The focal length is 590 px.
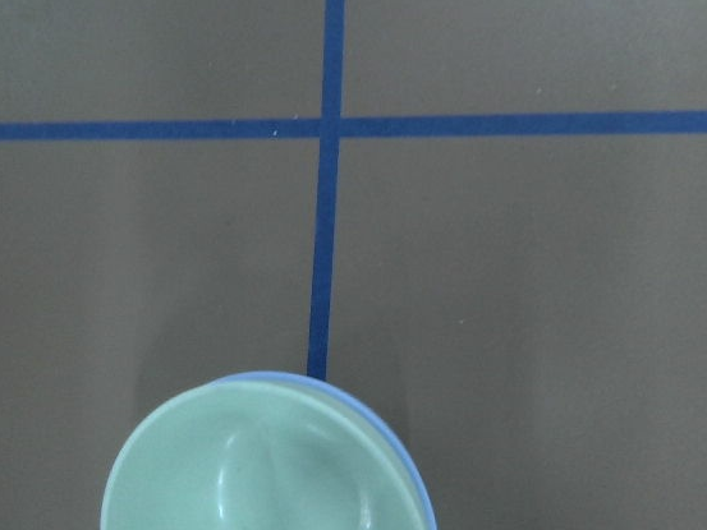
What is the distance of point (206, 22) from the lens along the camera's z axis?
308 millimetres

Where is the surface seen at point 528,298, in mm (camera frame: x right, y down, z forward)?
(80, 15, 273)

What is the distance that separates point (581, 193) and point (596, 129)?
0.030m

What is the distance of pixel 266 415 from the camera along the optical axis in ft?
0.889

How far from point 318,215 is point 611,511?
19.0cm

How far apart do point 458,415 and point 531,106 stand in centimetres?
14.8

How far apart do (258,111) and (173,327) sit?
0.396 feet

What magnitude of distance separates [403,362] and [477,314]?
1.64 inches

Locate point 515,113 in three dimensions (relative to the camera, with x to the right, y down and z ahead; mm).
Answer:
(76, -71, 277)

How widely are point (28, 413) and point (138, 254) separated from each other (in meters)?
0.108

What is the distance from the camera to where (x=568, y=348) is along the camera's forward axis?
0.270m

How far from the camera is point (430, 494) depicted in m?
0.280

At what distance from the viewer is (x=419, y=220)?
28.4cm

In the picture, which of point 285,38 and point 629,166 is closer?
point 629,166

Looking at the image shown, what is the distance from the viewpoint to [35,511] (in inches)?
12.55

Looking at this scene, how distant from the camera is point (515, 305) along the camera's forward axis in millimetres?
274

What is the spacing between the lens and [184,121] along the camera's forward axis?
1.014ft

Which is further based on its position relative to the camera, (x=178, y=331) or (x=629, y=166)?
(x=178, y=331)

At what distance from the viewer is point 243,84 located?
30.3cm

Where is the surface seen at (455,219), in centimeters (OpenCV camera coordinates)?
(4.8, -2.2, 28.1)

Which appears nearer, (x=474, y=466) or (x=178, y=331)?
(x=474, y=466)
